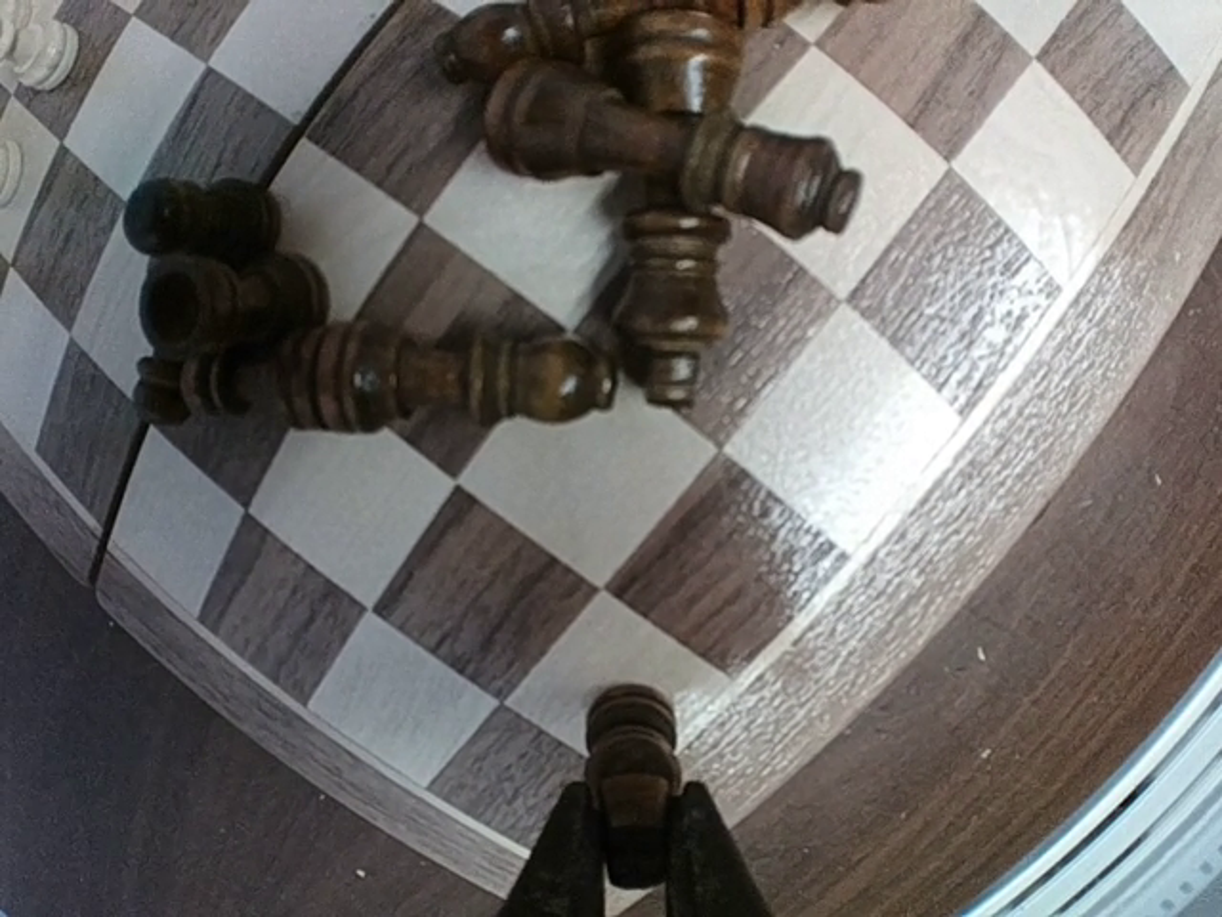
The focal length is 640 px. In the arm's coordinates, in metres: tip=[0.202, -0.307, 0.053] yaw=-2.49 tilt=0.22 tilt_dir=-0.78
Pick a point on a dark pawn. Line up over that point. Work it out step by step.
Dark pawn: at (226, 220)
Where the gripper would land: (635, 810)
Error right in the image ~ -0.063 m
Error up in the image ~ 0.092 m
Image right, in the arm's axes = (cos(yaw), sin(yaw)) = (cos(-2.49), sin(-2.49)) = (-0.795, -0.606)
Image up, in the arm's axes = (-sin(yaw), cos(yaw)) = (0.606, -0.795)
Move = error right * image right + error up * image up = -0.063 * (-0.795, -0.606) + 0.092 * (0.606, -0.795) = (0.106, -0.035) m
New position = tip + move = (0.202, -0.307) + (0.106, -0.035) = (0.308, -0.342) m
Length of the move = sqrt(0.106**2 + (-0.035)**2) = 0.112 m
Lined up before moving (within 0.02 m)? 0.112 >= 0.02, so no
